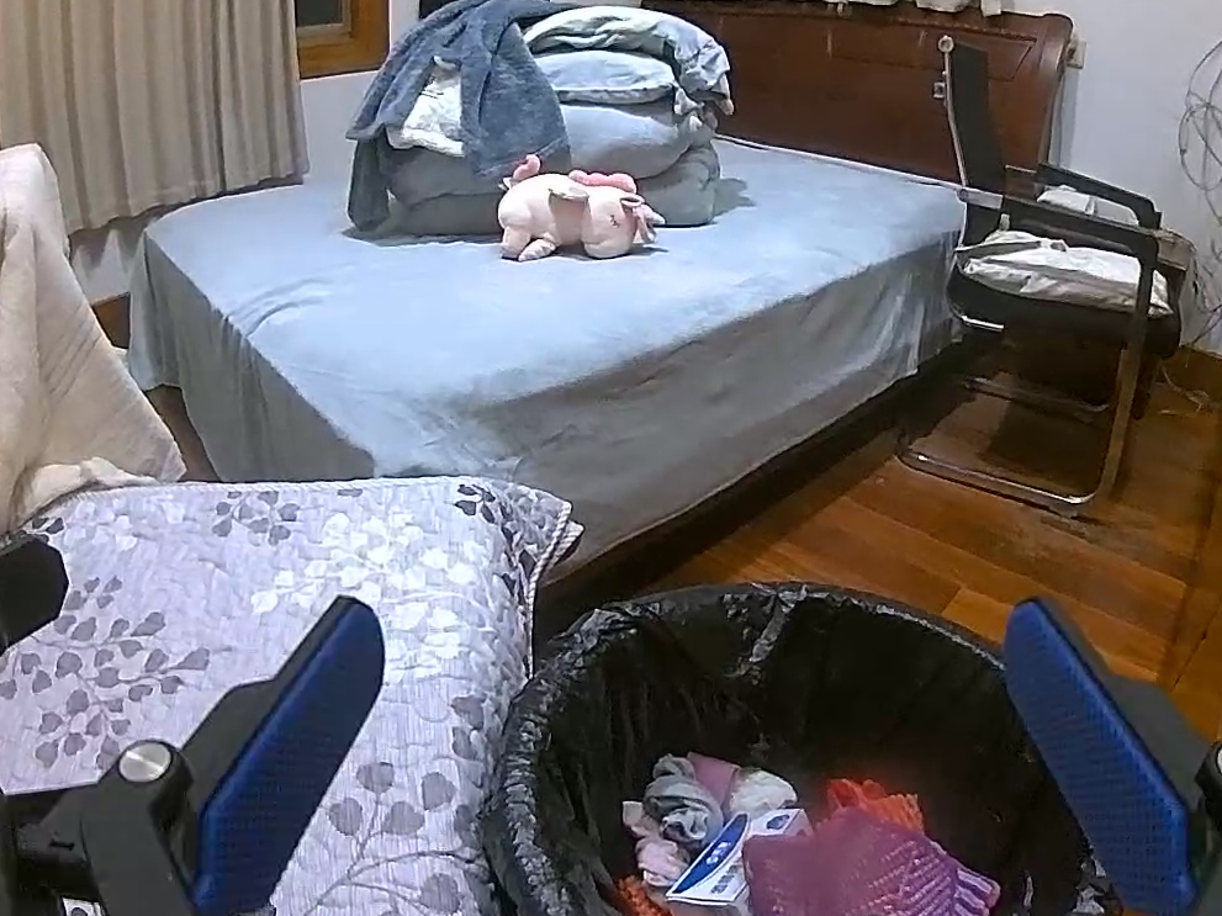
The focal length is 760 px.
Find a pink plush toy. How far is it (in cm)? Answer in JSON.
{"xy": [598, 213], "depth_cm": 137.0}
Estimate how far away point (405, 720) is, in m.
0.405
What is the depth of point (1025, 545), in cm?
138.6
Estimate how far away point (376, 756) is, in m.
0.380
